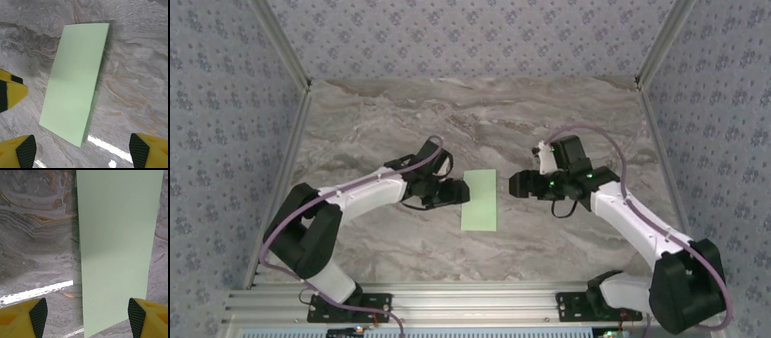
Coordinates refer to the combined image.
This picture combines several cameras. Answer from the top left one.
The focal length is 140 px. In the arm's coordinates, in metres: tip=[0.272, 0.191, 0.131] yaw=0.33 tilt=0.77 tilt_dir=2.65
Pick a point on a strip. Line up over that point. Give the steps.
Strip: at (77, 79)
Where the gripper would land: (130, 119)
Error right in the image ~ -0.083 m
Error up in the image ~ 0.061 m
Image right, in the arm's axes = (cos(yaw), sin(yaw)) = (cos(0.33), sin(0.33)) = (0.946, 0.324)
Image up, in the arm's axes = (-sin(yaw), cos(yaw)) = (-0.324, 0.946)
Move = error right * image right + error up * image up = -0.083 * (0.946, 0.324) + 0.061 * (-0.324, 0.946) = (-0.098, 0.031) m
Goal = tip + move = (0.272, 0.191) + (-0.098, 0.031) = (0.174, 0.222) m
Distance to move = sqrt((-0.098)**2 + 0.031**2) = 0.103 m
Lined up to begin with (within 0.02 m)? 0.103 >= 0.02, so no
